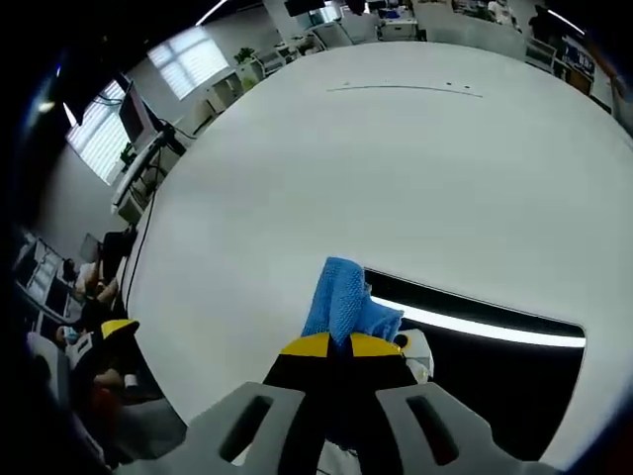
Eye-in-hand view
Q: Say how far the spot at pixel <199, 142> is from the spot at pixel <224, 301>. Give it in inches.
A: approx. 20.8 in
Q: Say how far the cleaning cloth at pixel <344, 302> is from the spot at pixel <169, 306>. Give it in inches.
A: approx. 9.5 in
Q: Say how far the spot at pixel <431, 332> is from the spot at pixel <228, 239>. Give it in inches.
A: approx. 8.4 in
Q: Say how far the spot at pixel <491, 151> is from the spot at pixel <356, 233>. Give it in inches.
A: approx. 7.3 in
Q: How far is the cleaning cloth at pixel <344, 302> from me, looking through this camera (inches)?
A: approx. 4.3 in
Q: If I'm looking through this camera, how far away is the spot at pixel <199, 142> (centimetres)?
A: approx. 47.3 cm
